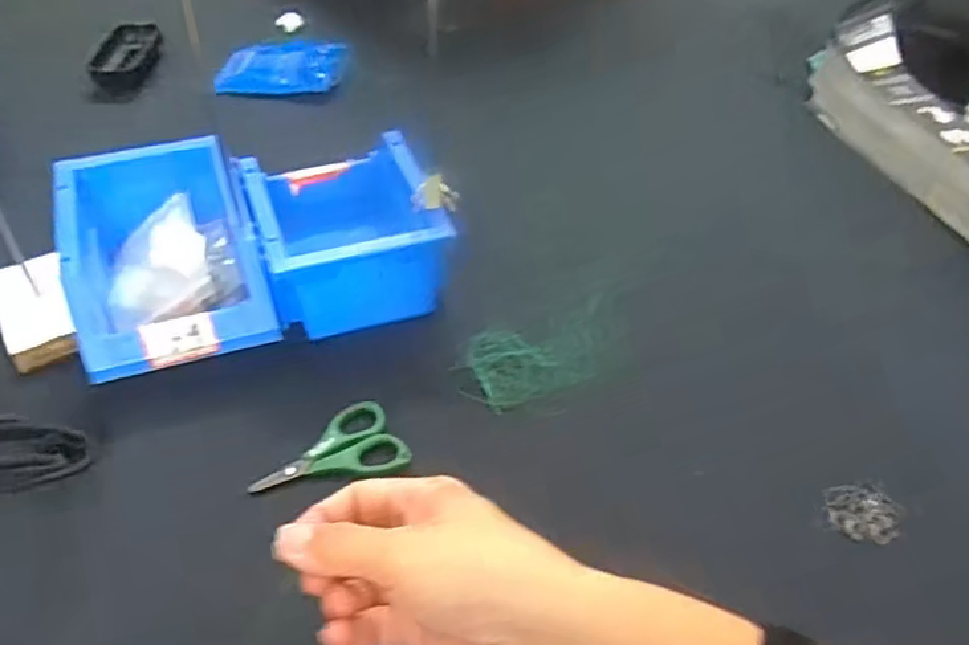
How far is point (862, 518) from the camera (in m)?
0.462
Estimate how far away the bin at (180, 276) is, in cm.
55.3
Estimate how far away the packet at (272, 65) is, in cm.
80.1
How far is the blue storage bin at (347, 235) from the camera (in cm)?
58.2
